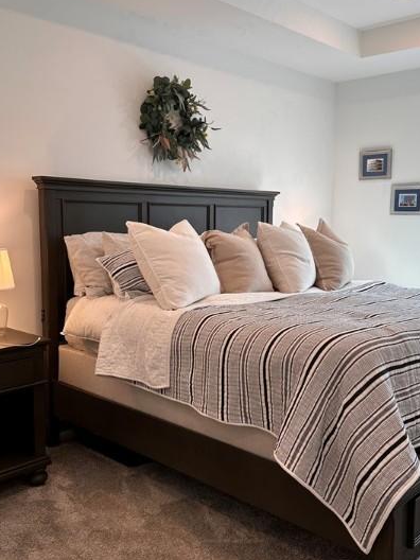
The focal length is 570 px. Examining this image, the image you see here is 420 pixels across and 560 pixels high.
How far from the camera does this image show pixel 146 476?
9.30 ft

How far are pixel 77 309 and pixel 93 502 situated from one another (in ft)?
3.34

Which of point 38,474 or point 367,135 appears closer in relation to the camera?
point 38,474

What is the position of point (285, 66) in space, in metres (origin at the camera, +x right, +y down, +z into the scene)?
(0.64, -1.80, 4.78)

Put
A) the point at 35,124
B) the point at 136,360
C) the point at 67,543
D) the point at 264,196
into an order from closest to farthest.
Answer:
the point at 67,543, the point at 136,360, the point at 35,124, the point at 264,196

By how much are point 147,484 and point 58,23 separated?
8.46ft

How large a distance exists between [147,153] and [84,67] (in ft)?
2.17

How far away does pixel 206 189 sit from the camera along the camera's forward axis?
4074mm

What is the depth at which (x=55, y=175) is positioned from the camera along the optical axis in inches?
133

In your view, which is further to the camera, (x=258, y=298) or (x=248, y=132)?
(x=248, y=132)

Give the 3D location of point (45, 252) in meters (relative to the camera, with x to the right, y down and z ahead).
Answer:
(-0.92, -0.15, 3.25)

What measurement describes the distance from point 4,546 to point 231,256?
1.79 m

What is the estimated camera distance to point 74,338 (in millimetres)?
3178

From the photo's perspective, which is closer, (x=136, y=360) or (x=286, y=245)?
(x=136, y=360)

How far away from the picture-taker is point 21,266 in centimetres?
325

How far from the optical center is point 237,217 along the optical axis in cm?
437

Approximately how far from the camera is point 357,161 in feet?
17.2

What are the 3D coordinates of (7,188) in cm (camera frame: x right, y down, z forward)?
(-109, -50, 316)

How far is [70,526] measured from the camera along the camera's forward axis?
2.38 m

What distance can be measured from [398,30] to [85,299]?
3.09 meters

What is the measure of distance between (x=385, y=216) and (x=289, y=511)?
3560 mm

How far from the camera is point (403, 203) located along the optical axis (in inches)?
194

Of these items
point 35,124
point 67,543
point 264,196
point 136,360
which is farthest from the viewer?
point 264,196
